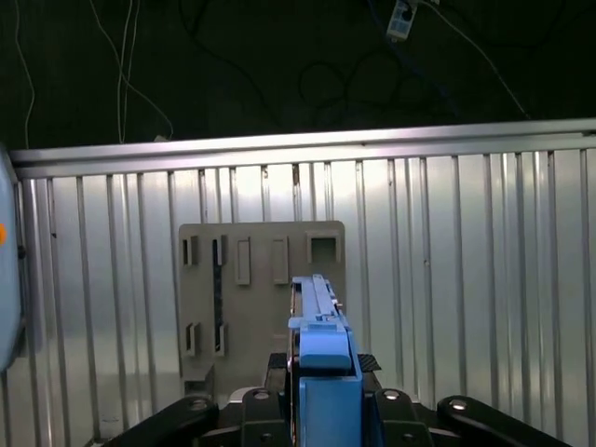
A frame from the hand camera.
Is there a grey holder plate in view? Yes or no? yes
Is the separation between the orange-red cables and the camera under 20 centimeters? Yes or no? no orange-red cables in this image
